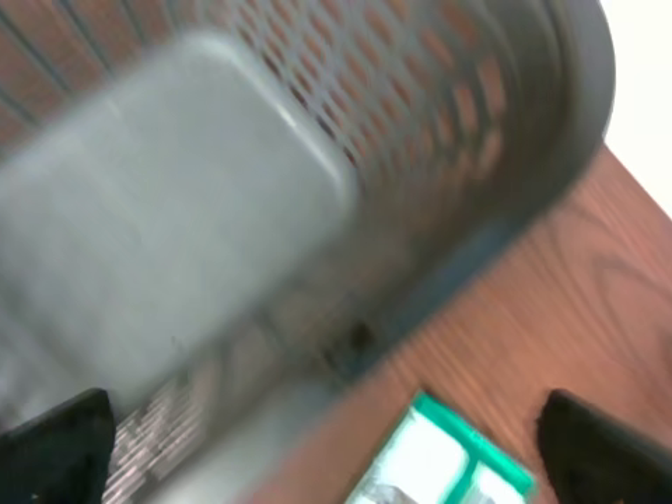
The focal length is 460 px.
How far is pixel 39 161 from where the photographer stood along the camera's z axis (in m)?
0.372

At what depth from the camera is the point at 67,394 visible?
0.360 m

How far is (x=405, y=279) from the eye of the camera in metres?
0.163

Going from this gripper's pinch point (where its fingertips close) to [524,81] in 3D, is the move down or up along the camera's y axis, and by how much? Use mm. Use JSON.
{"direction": "up", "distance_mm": 114}

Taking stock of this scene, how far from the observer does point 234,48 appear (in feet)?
1.340

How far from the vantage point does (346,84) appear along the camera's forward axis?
1.139 feet

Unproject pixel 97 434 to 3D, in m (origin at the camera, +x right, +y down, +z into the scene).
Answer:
(-0.046, 0.035, 0.086)

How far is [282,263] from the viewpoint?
0.402 m

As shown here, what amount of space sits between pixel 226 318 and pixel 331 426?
0.458ft

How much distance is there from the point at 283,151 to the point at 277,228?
0.235ft

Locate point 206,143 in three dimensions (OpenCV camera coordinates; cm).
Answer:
(-11.5, -9.6, 40.1)

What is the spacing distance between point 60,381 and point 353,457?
0.259 m

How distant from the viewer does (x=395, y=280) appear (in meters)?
0.166

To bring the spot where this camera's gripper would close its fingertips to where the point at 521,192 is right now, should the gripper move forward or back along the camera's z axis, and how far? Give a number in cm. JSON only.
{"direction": "forward", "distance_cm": 7.6}

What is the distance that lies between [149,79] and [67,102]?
7.0 cm

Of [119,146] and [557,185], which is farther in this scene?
[119,146]

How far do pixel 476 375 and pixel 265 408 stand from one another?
345mm

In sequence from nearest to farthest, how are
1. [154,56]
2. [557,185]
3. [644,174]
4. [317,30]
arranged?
[557,185] < [317,30] < [154,56] < [644,174]

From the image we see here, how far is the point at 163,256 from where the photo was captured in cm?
38.5

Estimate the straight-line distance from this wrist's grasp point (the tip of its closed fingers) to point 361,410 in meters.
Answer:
0.348

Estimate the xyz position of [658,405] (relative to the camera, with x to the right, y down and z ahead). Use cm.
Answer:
(33.3, 15.8, 47.4)

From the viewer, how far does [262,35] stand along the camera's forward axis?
373 millimetres

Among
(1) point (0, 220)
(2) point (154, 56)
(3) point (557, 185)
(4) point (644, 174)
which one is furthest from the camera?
(4) point (644, 174)

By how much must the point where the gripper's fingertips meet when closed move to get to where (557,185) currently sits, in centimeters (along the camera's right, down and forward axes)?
(8.6, -5.9, 7.6)

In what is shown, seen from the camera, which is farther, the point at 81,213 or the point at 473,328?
the point at 473,328

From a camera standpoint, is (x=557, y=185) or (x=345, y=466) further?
(x=345, y=466)

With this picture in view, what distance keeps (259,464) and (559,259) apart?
0.422m
